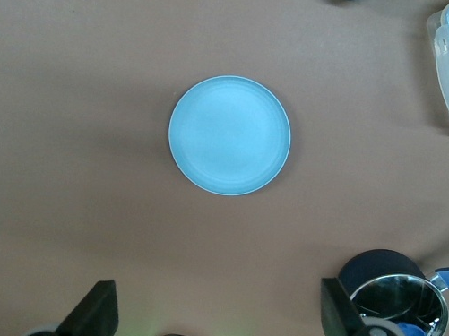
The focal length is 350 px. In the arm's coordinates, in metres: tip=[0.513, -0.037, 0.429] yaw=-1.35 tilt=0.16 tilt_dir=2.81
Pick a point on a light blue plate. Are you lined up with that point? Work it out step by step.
Light blue plate: at (229, 131)
Going straight down, the gripper lands at: (255, 128)
Gap right in the image ≈ -0.044 m
Gap up in the image ≈ -0.004 m
Image right, in the arm's axes = (cos(yaw), sin(yaw)) = (cos(-1.35), sin(-1.35)) = (0.219, -0.976)
Image up, in the arm's axes = (-sin(yaw), cos(yaw)) = (0.976, 0.219)
Move = gap right × image right + gap up × image up = -0.044 × (0.219, -0.976) + (-0.004) × (0.976, 0.219) = (-0.014, 0.042) m
Target = tip + move = (0.513, -0.037) + (-0.014, 0.042) = (0.499, 0.005) m
Length of the move = √((-0.014)² + 0.042²) = 0.044 m
Lined up (within 0.02 m)? 0.044 ≥ 0.02, so no
